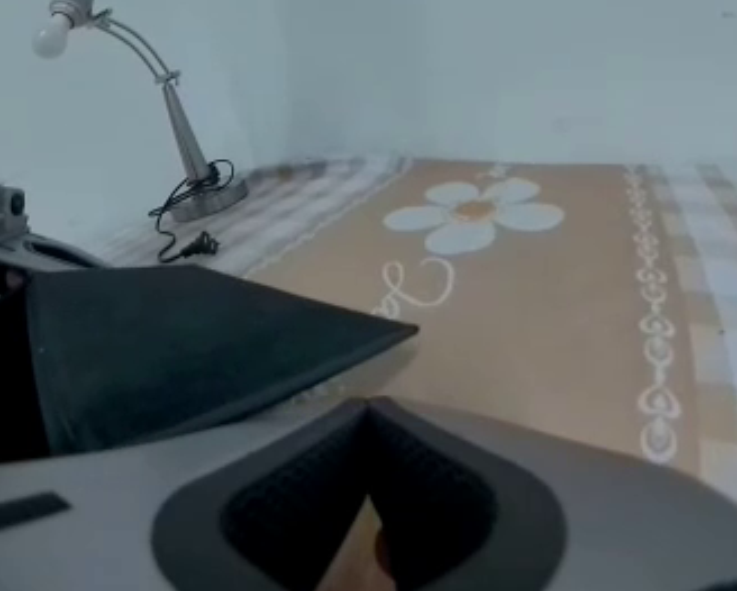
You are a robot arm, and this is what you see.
Prompt: Range to the spot at column 526, row 246? I need it in inches.
Response: 9.8

Prompt: Need the farther of the spot at column 520, row 7 and the spot at column 556, row 428 from the camera.
Response: spot at column 520, row 7

Prompt: Of the spot at column 225, row 162 and the spot at column 371, row 282, which sits deeper in the scene?
Response: spot at column 225, row 162

Prompt: The spot at column 598, row 246 — depth? I need it in inches.
Response: 8.8

Prompt: Guess how far the spot at column 360, row 28 is from the lens. I need it in inches.
Response: 16.5

